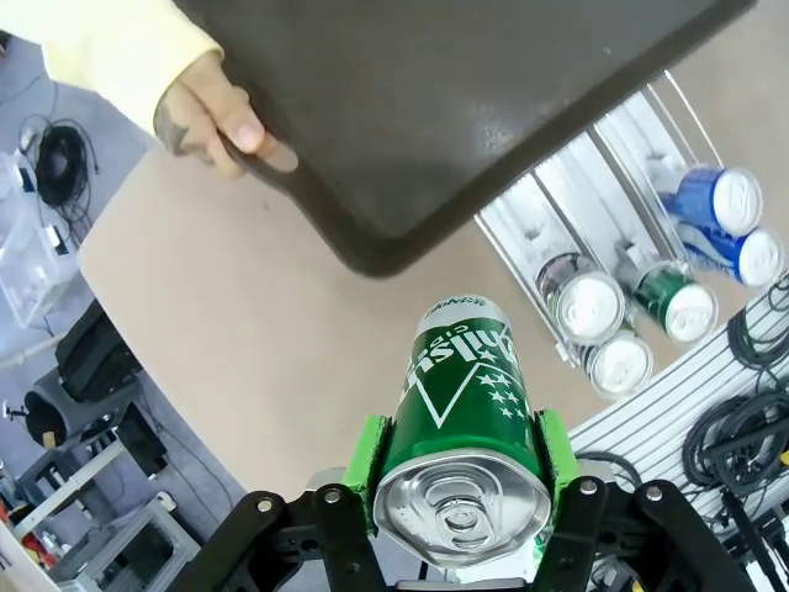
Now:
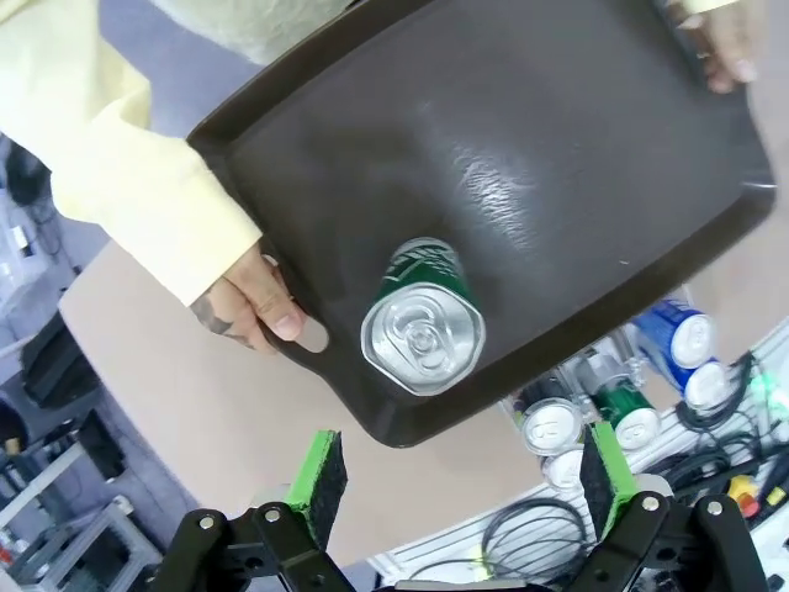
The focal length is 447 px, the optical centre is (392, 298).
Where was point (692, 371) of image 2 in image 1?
[742, 241]
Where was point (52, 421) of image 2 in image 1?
[89, 415]
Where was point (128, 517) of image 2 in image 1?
[171, 514]
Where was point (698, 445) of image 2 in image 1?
[758, 386]
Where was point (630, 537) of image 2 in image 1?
on the gripper
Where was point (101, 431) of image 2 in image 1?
[141, 425]
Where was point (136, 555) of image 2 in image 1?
[178, 551]
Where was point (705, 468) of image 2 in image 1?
[768, 412]
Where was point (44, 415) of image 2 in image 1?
[82, 408]
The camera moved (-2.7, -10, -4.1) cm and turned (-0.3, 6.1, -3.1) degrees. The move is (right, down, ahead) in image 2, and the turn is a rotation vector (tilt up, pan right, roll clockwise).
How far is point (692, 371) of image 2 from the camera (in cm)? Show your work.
Match in image 1: (742, 241)
Lens distortion: too large to triangulate
Depth: about 34.5 cm
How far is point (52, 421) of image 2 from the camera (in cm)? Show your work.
Match in image 1: (89, 415)
Lens distortion: too large to triangulate
Depth: about 136.8 cm
